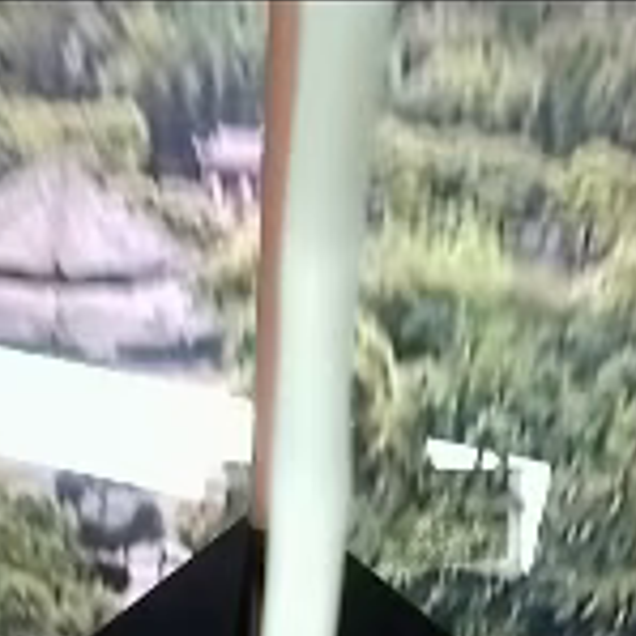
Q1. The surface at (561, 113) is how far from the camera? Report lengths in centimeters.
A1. 20.3 centimeters.

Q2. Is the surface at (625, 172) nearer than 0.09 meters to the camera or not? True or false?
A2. False.

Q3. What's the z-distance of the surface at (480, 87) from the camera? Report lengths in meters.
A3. 0.203 meters.

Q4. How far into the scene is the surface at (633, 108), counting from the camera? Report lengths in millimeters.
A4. 201 millimeters.

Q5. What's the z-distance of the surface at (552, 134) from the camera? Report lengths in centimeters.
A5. 20.3 centimeters.

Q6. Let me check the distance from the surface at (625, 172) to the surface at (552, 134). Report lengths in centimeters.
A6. 1.6 centimeters.

